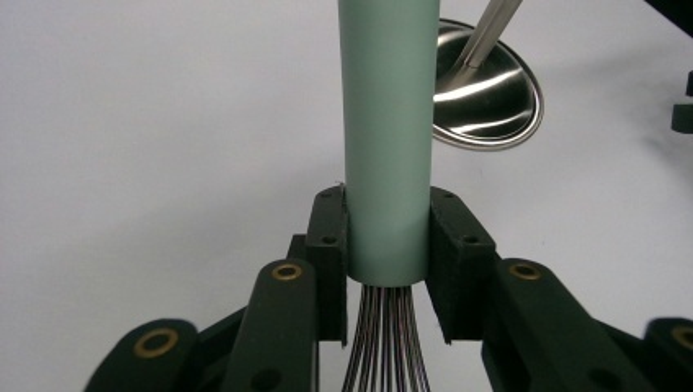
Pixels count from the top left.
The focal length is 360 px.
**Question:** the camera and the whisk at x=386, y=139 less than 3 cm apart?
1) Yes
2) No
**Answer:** 2

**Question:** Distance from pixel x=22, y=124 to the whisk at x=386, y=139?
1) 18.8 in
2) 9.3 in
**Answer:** 2

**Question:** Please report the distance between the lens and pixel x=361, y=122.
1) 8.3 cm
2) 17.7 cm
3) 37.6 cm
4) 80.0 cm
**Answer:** 1

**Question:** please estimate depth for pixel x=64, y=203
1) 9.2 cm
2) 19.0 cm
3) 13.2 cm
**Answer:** 2

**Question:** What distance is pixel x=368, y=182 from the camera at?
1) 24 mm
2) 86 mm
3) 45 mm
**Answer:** 2

